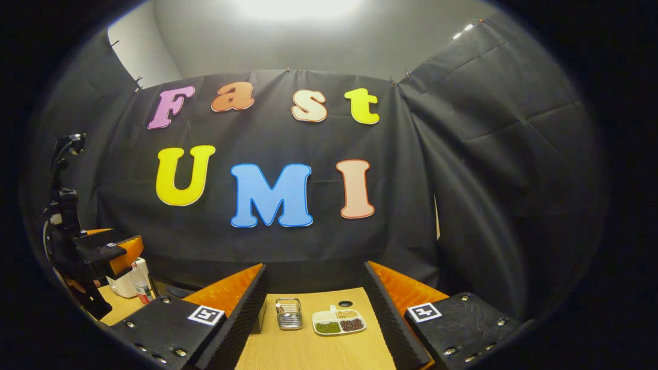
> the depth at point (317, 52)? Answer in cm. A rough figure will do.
157 centimetres
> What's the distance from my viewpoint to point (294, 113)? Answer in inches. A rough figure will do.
35 inches
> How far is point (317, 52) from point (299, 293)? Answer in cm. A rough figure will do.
231 centimetres
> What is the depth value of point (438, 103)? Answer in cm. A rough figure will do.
82 centimetres
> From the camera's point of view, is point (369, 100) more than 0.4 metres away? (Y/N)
Y
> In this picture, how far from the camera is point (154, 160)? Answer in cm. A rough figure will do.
66 centimetres
